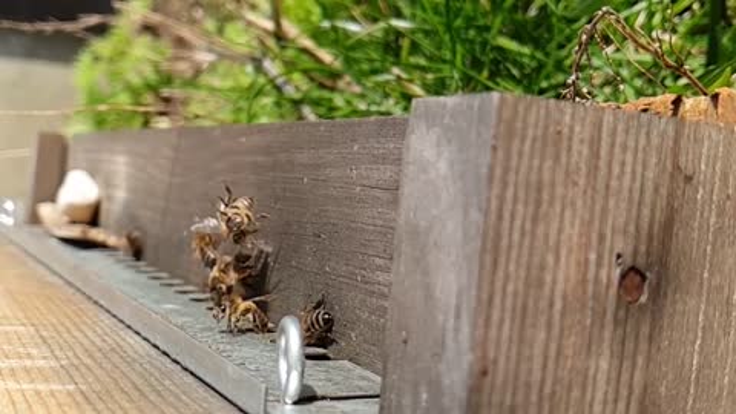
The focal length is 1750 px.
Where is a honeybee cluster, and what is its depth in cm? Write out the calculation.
Pixel: (246, 272)
Opposite edges: (206, 218), (308, 345)
Size in the image = √((308 − 206)² + (345 − 218)²) = 163 px
Actual size ≈ 4.6 cm
Depth = focal length × actual size ÷ size in the image = 1750 × 4.6 ÷ 163 = 49.4 cm
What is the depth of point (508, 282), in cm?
34.5
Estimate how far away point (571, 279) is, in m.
0.351
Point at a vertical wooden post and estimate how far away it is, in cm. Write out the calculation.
Pixel: (46, 170)
Opposite edges: (32, 223), (57, 134)
Size in the image = √((57 − 32)² + (223 − 134)²) = 92 px
Actual size ≈ 4.6 cm
Depth = focal length × actual size ÷ size in the image = 1750 × 4.6 ÷ 92 = 87.5 cm
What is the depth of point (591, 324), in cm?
35.3
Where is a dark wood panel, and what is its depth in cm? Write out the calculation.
Pixel: (304, 213)
Opposite edges: (181, 131), (390, 278)
Size in the image = √((390 − 181)² + (278 − 131)²) = 256 px
Actual size ≈ 6.7 cm
Depth = focal length × actual size ÷ size in the image = 1750 × 6.7 ÷ 256 = 45.8 cm
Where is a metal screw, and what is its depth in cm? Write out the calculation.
Pixel: (290, 359)
Opposite edges: (290, 315), (292, 404)
Size in the image = √((292 − 290)² + (404 − 315)²) = 89 px
Actual size ≈ 2.0 cm
Depth = focal length × actual size ÷ size in the image = 1750 × 2.0 ÷ 89 = 39.3 cm
